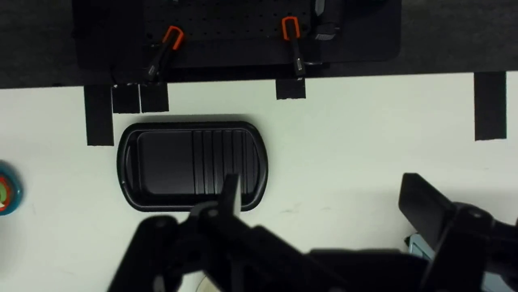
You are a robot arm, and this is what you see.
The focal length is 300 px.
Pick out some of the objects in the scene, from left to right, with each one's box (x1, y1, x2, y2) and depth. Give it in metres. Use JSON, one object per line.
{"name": "light blue plastic object", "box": [0, 161, 23, 216], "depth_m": 0.546}
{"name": "black rectangular tray", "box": [117, 122, 267, 212], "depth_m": 0.536}
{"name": "orange black clamp", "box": [144, 26, 184, 82], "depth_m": 0.532}
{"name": "orange black clamp", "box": [282, 16, 306, 76], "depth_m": 0.516}

